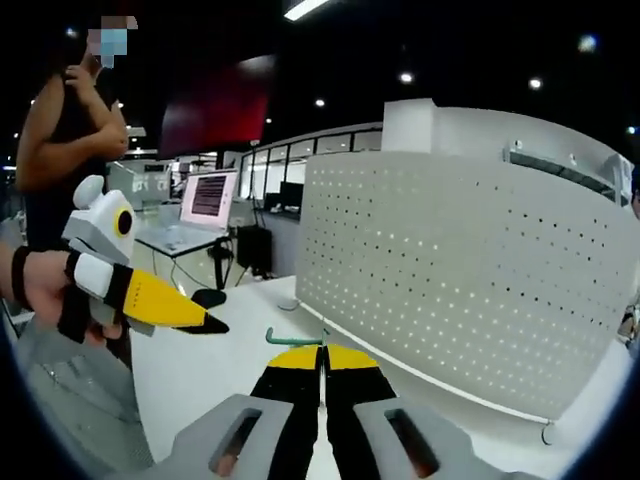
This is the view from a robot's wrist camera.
closer one (the spot at pixel <225, 92>, the spot at pixel <394, 297>): The spot at pixel <394, 297>
the spot at pixel <224, 339> z distance from camera: 0.356 meters
the spot at pixel <278, 144> depth: 5.266 meters
distance from the spot at pixel <410, 307> to the spot at pixel <458, 146>: 2.680 meters
